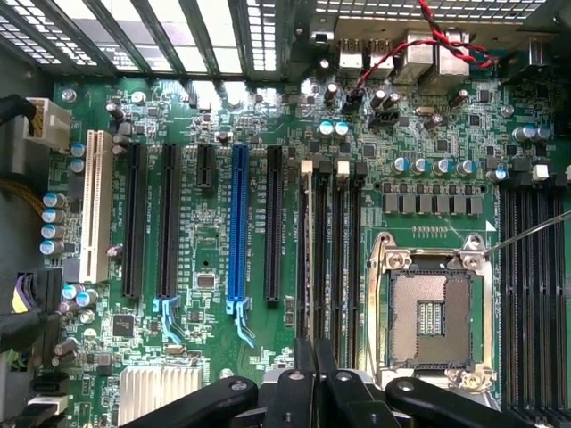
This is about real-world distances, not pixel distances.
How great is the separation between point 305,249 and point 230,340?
70 millimetres

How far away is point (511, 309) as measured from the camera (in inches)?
8.34

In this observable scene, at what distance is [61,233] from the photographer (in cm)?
20.5

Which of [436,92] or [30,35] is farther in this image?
[436,92]

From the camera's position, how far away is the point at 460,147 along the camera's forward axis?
0.714 ft

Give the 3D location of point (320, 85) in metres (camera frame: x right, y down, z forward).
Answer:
(0.022, -0.083, 0.218)

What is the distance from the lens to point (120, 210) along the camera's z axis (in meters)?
0.21

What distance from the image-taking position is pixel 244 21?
157mm

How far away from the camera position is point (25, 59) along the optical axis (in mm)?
194

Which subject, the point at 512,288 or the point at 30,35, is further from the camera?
the point at 512,288

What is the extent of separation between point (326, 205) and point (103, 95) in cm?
15.2

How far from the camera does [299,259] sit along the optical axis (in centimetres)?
21.1

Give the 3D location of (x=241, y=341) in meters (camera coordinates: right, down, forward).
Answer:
(-0.026, 0.073, 0.208)

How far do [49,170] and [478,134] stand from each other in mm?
265

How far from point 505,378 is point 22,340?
10.10 inches

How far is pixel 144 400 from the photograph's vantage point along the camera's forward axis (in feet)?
0.65

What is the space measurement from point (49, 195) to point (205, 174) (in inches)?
3.55

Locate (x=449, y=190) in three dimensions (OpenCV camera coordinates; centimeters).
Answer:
(10.1, -1.7, 21.5)

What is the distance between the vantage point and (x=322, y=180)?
205 millimetres

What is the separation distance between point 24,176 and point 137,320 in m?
0.10
